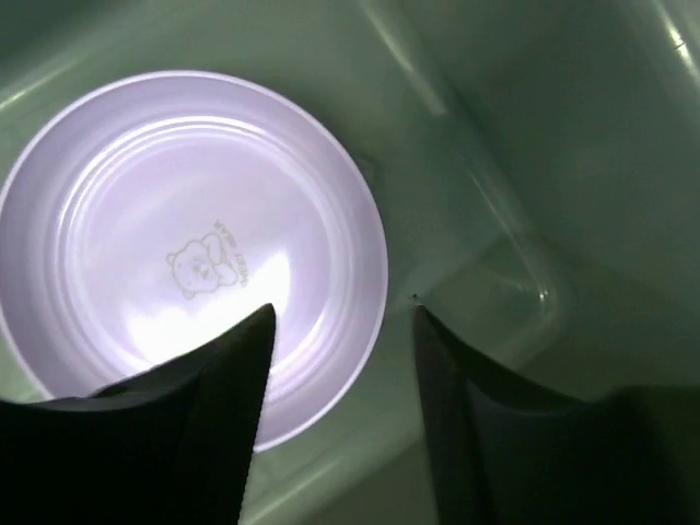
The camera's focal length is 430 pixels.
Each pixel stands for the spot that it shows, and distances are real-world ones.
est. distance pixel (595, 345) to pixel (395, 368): 118 mm
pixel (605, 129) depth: 177 mm
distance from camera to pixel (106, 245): 243 mm
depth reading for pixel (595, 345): 245 mm
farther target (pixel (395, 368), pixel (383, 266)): pixel (395, 368)
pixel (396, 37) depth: 260 mm
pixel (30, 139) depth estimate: 246 mm
